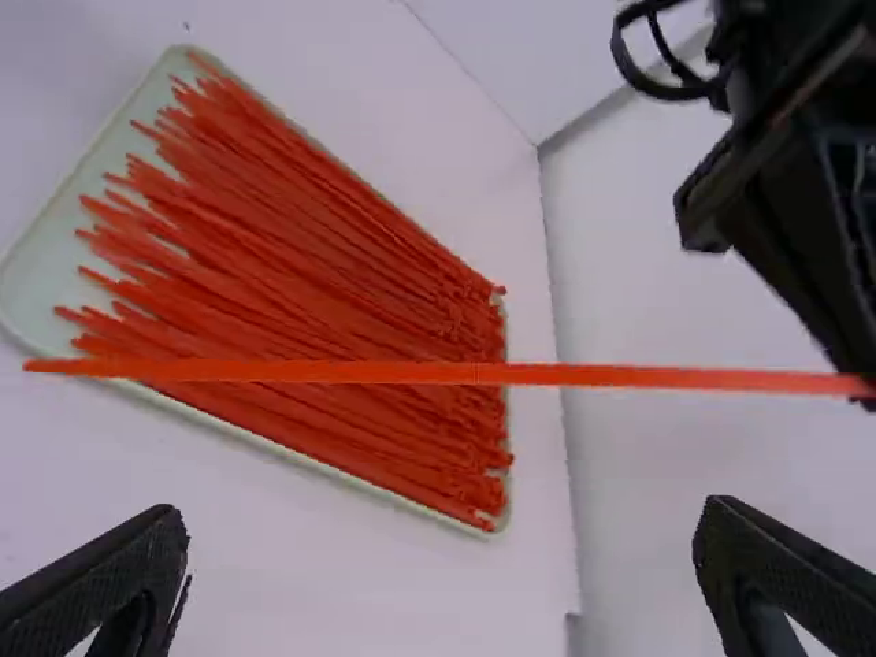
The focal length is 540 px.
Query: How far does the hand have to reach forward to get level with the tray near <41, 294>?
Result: About 16.6 centimeters
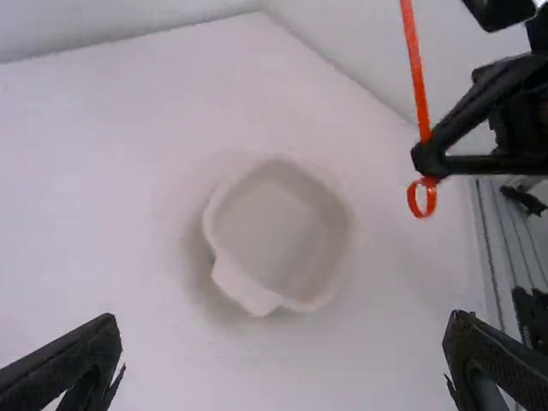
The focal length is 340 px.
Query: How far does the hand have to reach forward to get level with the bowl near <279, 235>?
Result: About 25.8 centimeters
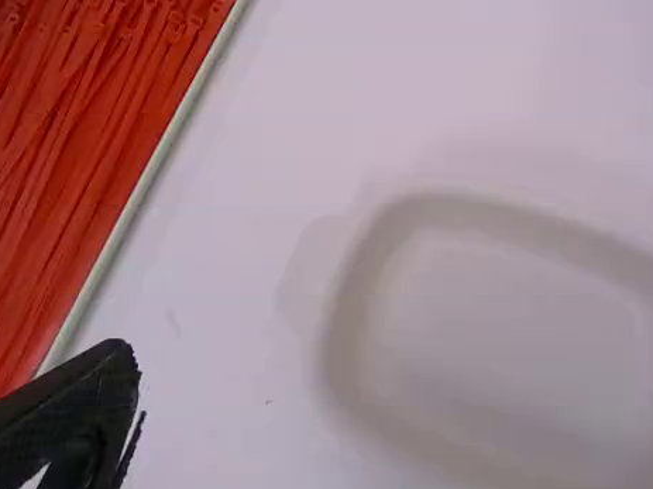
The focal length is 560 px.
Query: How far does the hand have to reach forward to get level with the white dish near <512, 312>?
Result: About 16.7 centimeters
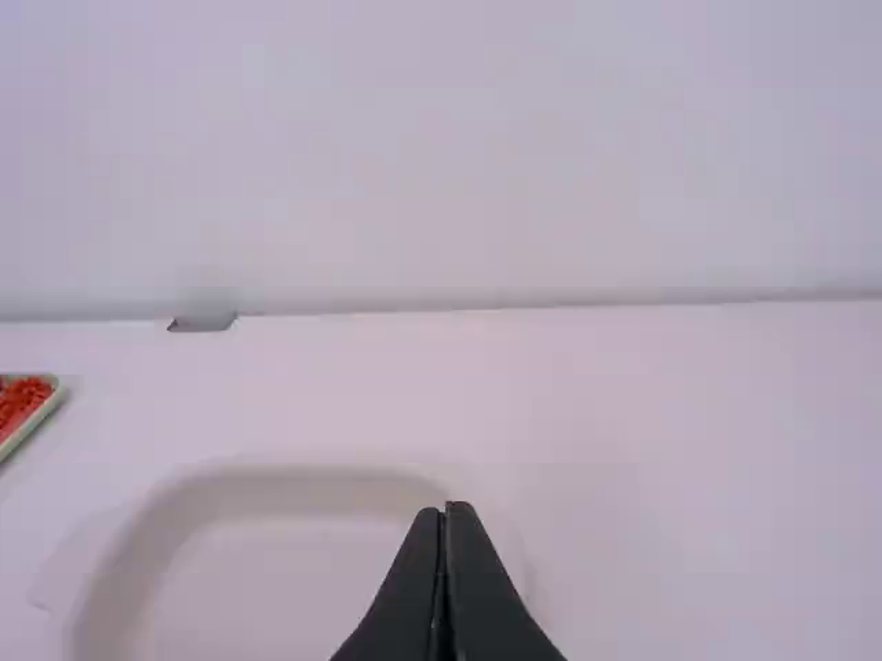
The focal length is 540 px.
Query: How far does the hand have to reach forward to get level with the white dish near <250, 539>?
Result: About 17.0 centimeters
